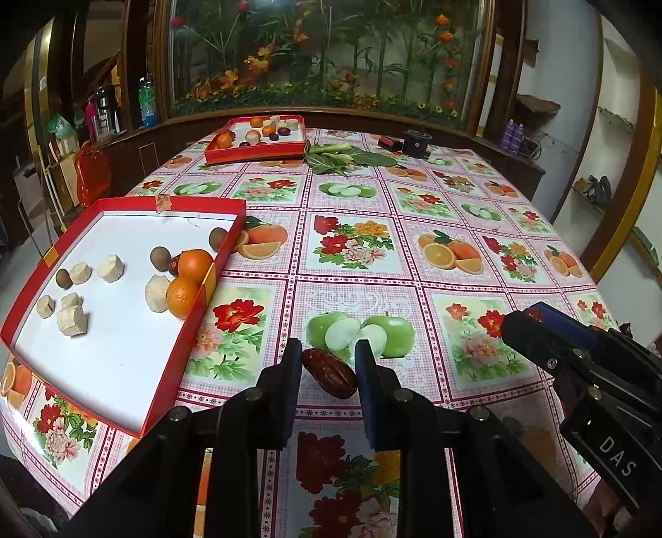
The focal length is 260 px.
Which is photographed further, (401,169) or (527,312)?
(401,169)

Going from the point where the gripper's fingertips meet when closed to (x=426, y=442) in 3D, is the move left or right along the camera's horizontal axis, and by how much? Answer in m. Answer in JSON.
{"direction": "right", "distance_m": 0.027}

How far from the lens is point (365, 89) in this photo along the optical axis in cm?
106.5

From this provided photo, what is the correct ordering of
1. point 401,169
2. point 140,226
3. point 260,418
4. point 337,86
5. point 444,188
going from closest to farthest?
1. point 260,418
2. point 140,226
3. point 444,188
4. point 401,169
5. point 337,86

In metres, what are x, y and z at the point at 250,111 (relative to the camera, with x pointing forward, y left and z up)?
(1.032, 0.388, 0.842)

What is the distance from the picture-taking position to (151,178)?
36.6cm

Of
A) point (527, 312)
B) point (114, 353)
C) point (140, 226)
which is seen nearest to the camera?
point (527, 312)

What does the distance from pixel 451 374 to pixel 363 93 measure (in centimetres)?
139.5

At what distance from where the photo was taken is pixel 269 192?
34.4cm

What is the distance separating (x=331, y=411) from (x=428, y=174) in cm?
48.7

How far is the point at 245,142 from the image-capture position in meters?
0.452

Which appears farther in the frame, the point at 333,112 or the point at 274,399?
the point at 333,112

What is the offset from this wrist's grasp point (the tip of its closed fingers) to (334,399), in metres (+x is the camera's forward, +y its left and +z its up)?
(0.025, -0.004, -0.044)

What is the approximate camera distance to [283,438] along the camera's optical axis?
6.7cm

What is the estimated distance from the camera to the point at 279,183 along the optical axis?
1.206 ft

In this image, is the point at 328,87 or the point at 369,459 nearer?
the point at 369,459

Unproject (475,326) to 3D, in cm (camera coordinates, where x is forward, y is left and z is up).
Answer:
(20.7, -13.7, -4.3)

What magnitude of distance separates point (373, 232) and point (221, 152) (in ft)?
1.084

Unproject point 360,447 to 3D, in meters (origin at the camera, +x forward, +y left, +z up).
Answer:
(0.133, -0.020, -0.103)

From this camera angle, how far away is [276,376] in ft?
0.293

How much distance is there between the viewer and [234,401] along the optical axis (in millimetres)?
73

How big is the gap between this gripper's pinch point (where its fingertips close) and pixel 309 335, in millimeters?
61

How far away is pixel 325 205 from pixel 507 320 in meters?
0.270

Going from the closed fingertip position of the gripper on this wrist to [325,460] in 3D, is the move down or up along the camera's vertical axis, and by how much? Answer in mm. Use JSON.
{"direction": "down", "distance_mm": 73}

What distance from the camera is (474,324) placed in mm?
209

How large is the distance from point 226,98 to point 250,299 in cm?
133.6

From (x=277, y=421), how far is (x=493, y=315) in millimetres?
236
